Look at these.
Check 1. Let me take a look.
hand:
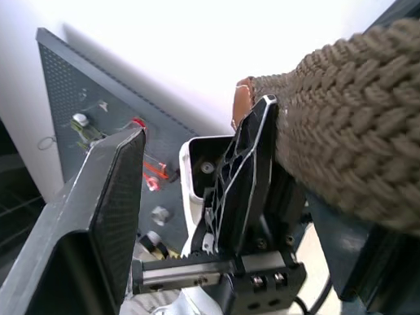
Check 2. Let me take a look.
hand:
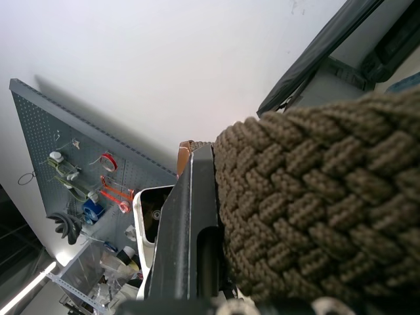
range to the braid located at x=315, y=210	0.06 m
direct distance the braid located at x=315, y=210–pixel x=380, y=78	0.66 m
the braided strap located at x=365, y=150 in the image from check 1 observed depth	0.06 m
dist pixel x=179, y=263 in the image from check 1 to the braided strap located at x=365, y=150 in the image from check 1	0.10 m
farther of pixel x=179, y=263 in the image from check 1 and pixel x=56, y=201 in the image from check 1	pixel x=179, y=263 in the image from check 1
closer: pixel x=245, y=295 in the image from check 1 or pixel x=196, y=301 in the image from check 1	pixel x=245, y=295 in the image from check 1
